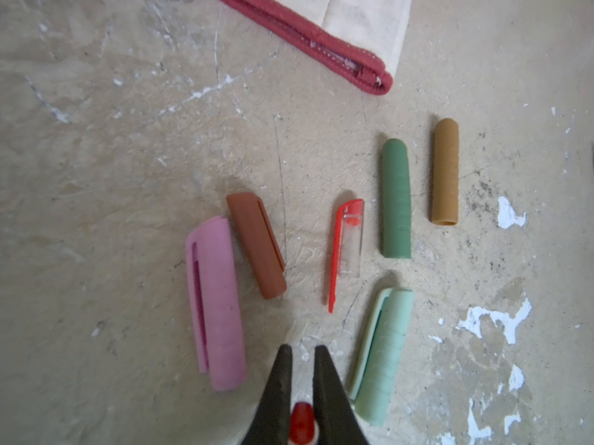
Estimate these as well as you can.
**I want to know how far the red clip seen at (x=348, y=239) is from the camera. Measure in millimeters. Return JSON.**
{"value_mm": 120}

**I want to know how far the red-tipped pen cap seen at (x=302, y=423) is from the camera. Measure in millimeters. Return JSON.**
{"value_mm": 74}

**I want to know how far the spot at pixel (x=545, y=101) is from the camera. Measure in millimeters. Return JSON.**
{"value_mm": 196}

**I want to know how far the spot at pixel (x=257, y=19) is from the camera. Measure in millimeters. Return JSON.**
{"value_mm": 117}

**I want to know how far the spot at pixel (x=318, y=369) is from the camera. Measure in millimeters. Return JSON.**
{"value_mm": 81}

**I want to know how far the spot at pixel (x=372, y=87) is from the camera. Measure in millimeters. Return JSON.**
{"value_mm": 132}

